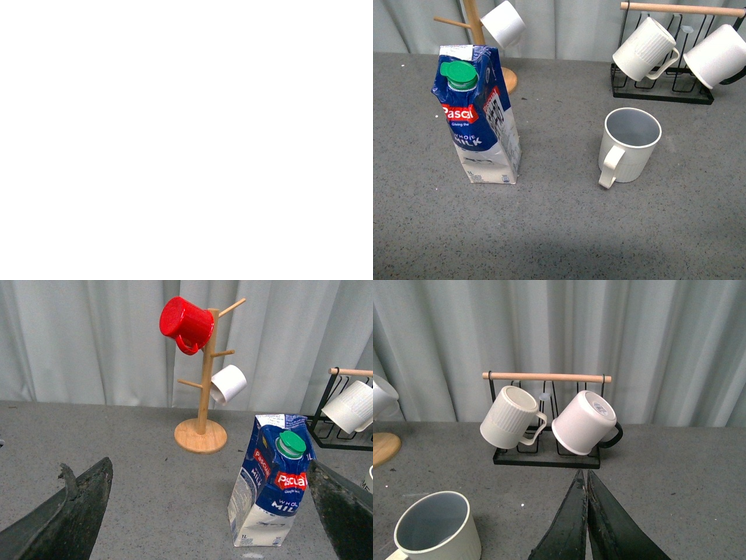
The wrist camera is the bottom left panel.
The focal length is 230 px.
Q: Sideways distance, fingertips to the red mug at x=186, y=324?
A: 0.7 centimeters to the left or so.
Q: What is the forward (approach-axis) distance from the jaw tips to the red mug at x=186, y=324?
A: 32.7 centimeters ahead.
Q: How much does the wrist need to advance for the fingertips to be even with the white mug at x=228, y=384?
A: Around 39.4 centimeters forward.
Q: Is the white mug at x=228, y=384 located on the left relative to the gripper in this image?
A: Nope
